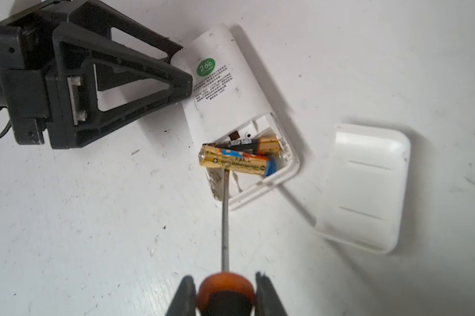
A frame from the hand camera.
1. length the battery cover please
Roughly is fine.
55 millimetres.
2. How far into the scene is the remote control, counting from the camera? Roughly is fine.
186 millimetres.
